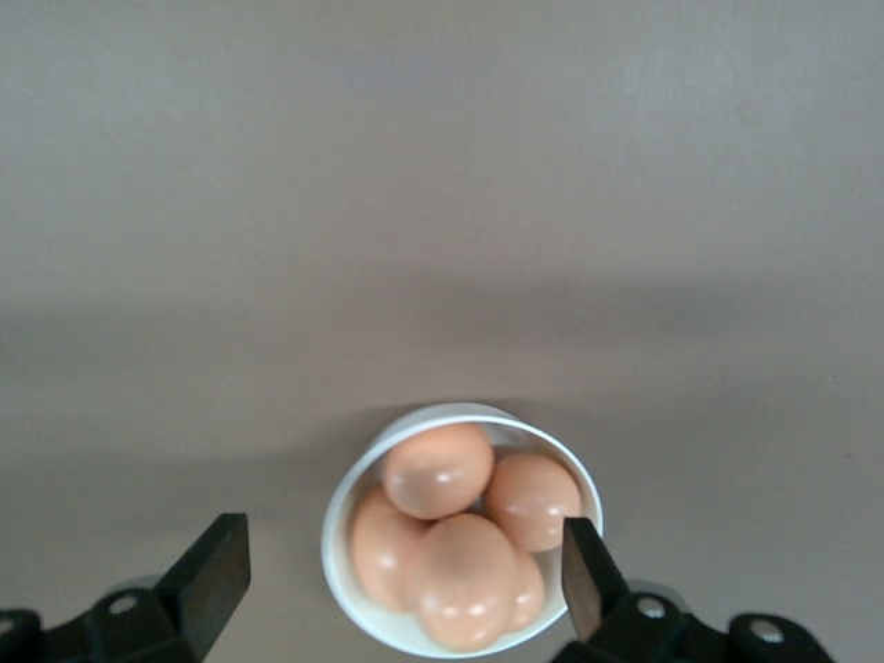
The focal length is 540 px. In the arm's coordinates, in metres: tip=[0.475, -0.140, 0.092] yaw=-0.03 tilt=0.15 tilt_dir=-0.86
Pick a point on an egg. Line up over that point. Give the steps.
Egg: at (437, 473)
Going straight down, the gripper lands at: (404, 460)
Offset right in the picture: about 0.012 m
Offset up in the picture: about -0.006 m
Picture right, in the arm's axes = (cos(yaw), sin(yaw)) = (cos(-0.03), sin(-0.03)) = (1.000, -0.030)
Picture up, in the arm's axes = (-sin(yaw), cos(yaw)) = (0.030, 1.000)
Move = offset right * picture right + offset up * picture up = 0.012 * (1.000, -0.030) + (-0.006) * (0.030, 1.000) = (0.012, -0.006) m
Goal = tip + move = (0.475, -0.140) + (0.012, -0.006) = (0.487, -0.146) m
Distance to move = sqrt(0.012^2 + (-0.006)^2) = 0.013 m
Already lined up (within 0.02 m)? 0.013 < 0.02, so yes
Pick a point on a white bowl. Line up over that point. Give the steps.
White bowl: at (401, 631)
Going straight down, the gripper lands at: (404, 460)
Offset right in the picture: about -0.003 m
Offset up in the picture: about -0.089 m
Picture right, in the arm's axes = (cos(yaw), sin(yaw)) = (cos(-0.03), sin(-0.03)) = (1.000, -0.030)
Picture up, in the arm's axes = (-sin(yaw), cos(yaw)) = (0.030, 1.000)
Move = offset right * picture right + offset up * picture up = -0.003 * (1.000, -0.030) + (-0.089) * (0.030, 1.000) = (-0.006, -0.089) m
Goal = tip + move = (0.475, -0.140) + (-0.006, -0.089) = (0.469, -0.229) m
Distance to move = sqrt((-0.006)^2 + (-0.089)^2) = 0.089 m
Already lined up (within 0.02 m)? 0.089 >= 0.02, so no
